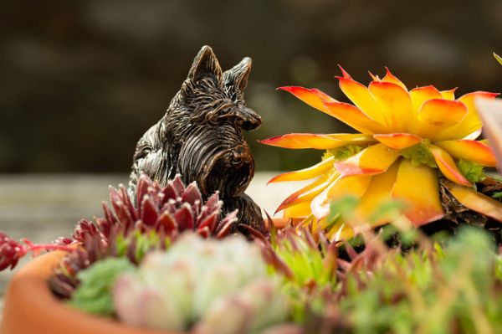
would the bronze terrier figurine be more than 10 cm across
no
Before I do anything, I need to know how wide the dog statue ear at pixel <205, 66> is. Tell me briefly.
1.2 cm or so.
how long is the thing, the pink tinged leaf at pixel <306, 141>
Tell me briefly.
About 4.7 cm.
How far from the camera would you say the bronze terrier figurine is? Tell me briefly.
Approximately 40.4 cm.
